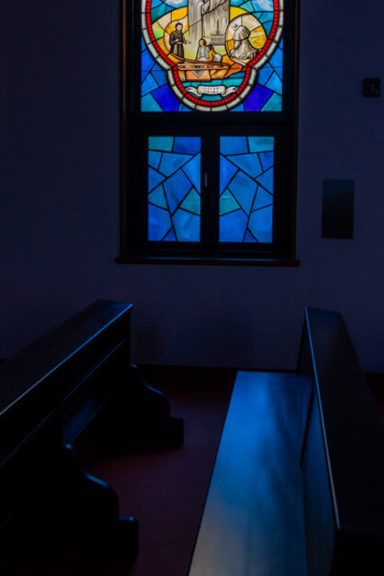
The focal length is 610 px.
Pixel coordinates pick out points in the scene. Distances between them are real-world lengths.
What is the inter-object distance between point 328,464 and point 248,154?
9.25ft

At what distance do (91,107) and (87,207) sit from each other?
64 cm

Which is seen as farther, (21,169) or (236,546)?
(21,169)

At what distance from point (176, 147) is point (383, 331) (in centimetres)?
176

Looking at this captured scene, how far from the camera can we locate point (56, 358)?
7.28 ft

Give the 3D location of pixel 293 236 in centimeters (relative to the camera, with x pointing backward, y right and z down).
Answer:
(-379, 64, -33)

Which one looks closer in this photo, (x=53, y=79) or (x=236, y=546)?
(x=236, y=546)

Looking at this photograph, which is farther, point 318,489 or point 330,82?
point 330,82

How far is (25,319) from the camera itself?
13.3 feet

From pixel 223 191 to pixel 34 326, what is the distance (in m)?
1.53

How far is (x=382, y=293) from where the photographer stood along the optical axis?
12.4 feet

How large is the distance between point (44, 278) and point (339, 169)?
2.03 metres

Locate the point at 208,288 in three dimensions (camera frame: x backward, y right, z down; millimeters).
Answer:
(-3892, 108, -6)

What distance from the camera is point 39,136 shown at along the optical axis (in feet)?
12.7

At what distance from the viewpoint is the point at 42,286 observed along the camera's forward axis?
402 cm

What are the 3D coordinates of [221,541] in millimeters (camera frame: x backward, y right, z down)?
(-1608, 76, 634)

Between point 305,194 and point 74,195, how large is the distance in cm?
148

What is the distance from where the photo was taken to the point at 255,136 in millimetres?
3806

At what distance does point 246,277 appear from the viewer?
3.85m

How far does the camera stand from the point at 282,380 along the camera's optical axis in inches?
108

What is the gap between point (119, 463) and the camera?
2.76 meters
